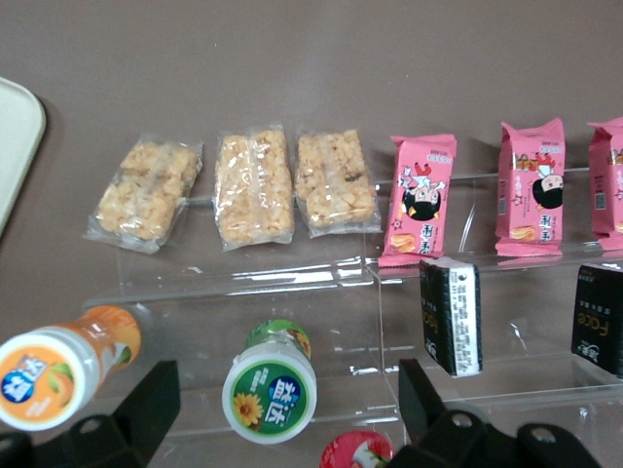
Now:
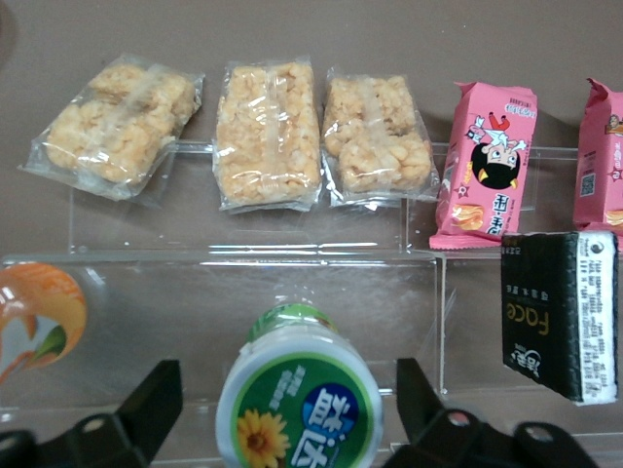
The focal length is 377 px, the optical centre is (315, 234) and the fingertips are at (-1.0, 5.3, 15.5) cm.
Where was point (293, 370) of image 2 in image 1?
[262, 370]
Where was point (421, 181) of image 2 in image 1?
[367, 218]
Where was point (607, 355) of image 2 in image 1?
[472, 345]
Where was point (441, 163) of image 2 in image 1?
[390, 195]
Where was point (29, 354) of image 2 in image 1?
[114, 365]
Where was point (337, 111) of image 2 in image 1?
[303, 167]
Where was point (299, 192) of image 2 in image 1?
[277, 234]
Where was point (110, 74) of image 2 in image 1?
[134, 156]
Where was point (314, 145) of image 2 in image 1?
[286, 197]
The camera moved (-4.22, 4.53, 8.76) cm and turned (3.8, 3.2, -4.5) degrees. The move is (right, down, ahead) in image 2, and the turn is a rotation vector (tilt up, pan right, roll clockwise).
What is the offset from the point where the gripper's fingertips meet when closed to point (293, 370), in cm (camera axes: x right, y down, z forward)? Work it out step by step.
Match in image 1: (262, 370)
Lens distortion: small
Without the rotation = (262, 370) rotated by (-3.8, -3.2, 4.5) degrees = (227, 395)
Disparity in x = 227 - 293 = -66 px
Pixels from centre = 227 - 315 = -88 px
Depth = (focal length * move right - pixels from centre * move ahead) / disparity = (377 * (-4.22) - (-88) * 8.76) / (-66) = (-1590.94 - (-770.88)) / (-66) = -820.06 / (-66) = 12.4 cm
Right of the camera = (x - centre x) * depth / focal length = (293 - 315) * 12.4 / 377 = -0.7 cm
Down from the camera = (y - centre y) * depth / focal length = (370 - 234) * 12.4 / 377 = 4.5 cm
From the fingertips = (right, down, depth) - fingertips = (-0.7, 4.5, 12.4) - (-1.0, 5.3, 15.5) = (0.3, -0.8, -3.1) cm
Would closing now pinch that exact spot? maybe
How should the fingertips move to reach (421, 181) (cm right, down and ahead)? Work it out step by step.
Match in image 1: (367, 218)
Lens distortion: small
Without the rotation = (367, 218) rotated by (-3.8, -3.2, 4.5) degrees = (346, 246)
Disparity in x = 346 - 421 = -75 px
Pixels from centre = 346 - 315 = 31 px
Depth = (focal length * move right - pixels from centre * move ahead) / disparity = (377 * (-4.22) - 31 * 8.76) / (-75) = (-1590.94 - 271.56) / (-75) = -1862.5 / (-75) = 24.8 cm
Right of the camera = (x - centre x) * depth / focal length = (421 - 315) * 24.8 / 377 = 7.0 cm
Down from the camera = (y - centre y) * depth / focal length = (181 - 234) * 24.8 / 377 = -3.5 cm
From the fingertips = (right, down, depth) - fingertips = (7.0, -3.5, 24.8) - (-1.0, 5.3, 15.5) = (8.0, -8.8, 9.3) cm
Would closing now pinch that exact spot? no
